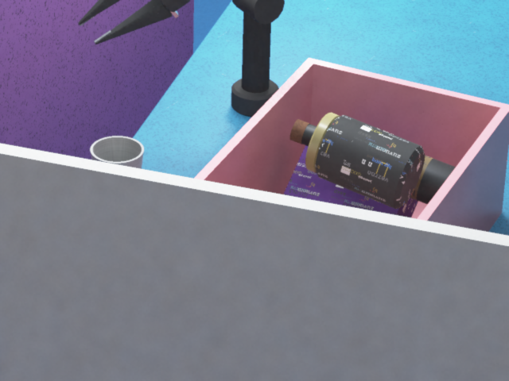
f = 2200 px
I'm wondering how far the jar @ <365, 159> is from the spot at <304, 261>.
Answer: 1.6 ft.
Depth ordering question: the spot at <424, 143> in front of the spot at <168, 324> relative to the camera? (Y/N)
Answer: N.
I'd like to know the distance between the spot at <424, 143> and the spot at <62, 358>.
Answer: 2.4 ft.
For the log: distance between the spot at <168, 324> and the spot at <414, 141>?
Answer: 2.3 ft.
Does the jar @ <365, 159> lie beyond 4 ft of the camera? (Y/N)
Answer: Y.
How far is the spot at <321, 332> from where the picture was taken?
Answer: 7.9 ft.
